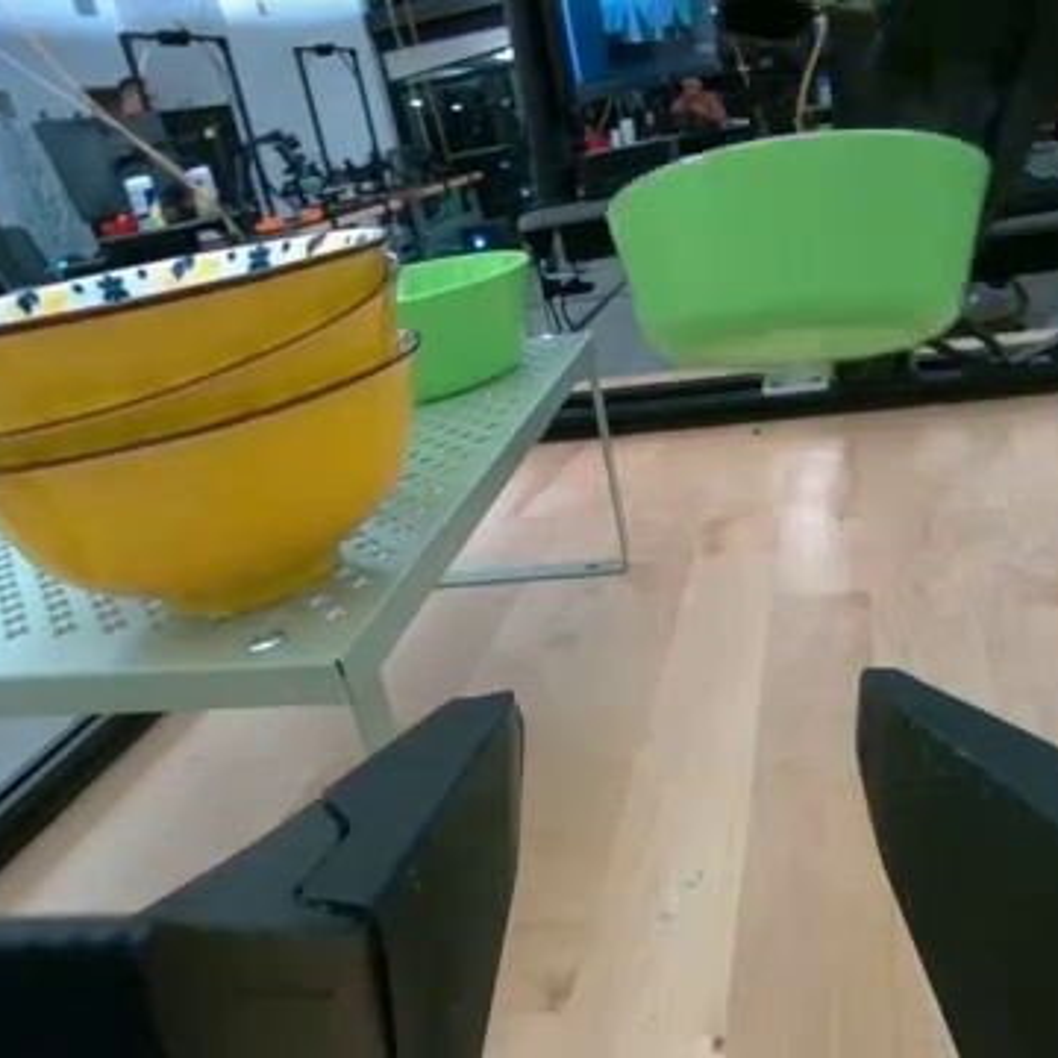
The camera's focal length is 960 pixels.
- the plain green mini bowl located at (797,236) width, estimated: 6.3cm.
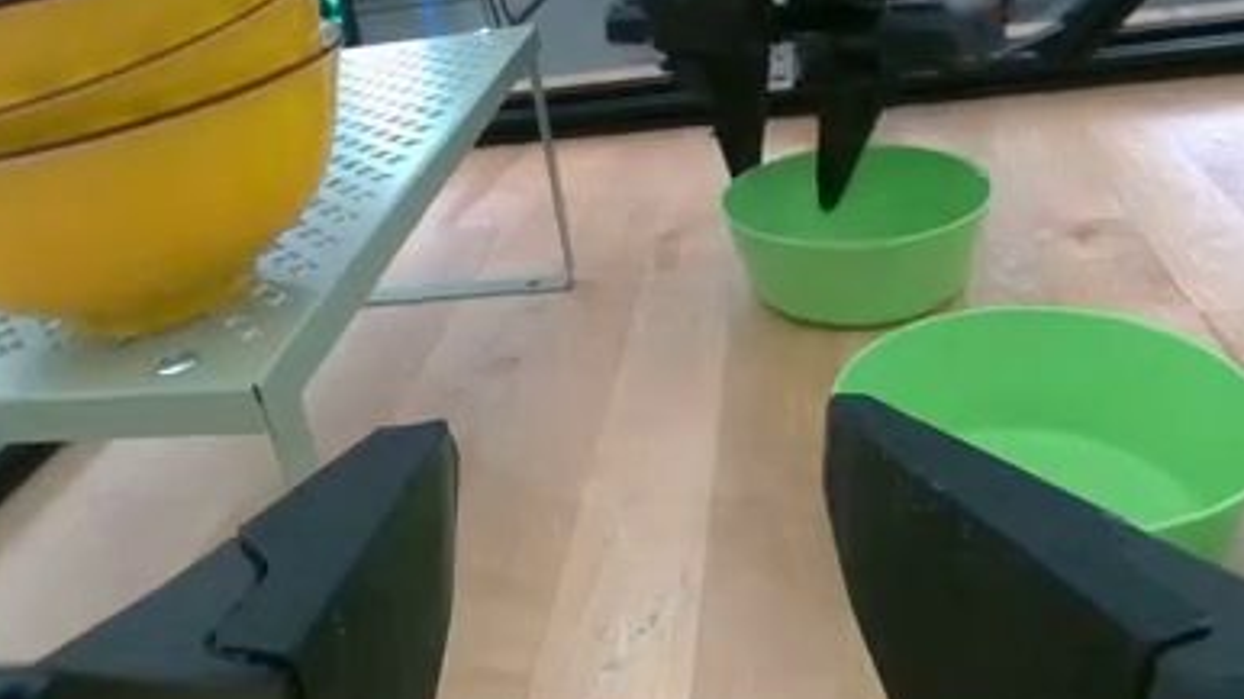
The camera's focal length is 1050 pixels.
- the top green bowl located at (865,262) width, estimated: 9.9cm.
